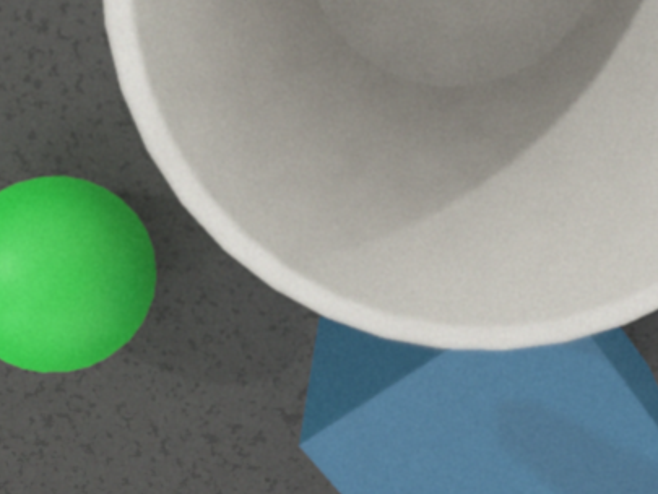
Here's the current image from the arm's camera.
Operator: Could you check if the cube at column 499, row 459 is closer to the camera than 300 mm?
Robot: Yes
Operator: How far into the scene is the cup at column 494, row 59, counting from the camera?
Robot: 190 mm
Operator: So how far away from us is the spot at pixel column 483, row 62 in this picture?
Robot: 190 mm
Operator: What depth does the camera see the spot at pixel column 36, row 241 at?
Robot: 178 mm
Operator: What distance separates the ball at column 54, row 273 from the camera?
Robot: 178 mm
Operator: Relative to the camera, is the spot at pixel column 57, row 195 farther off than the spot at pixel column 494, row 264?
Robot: Yes
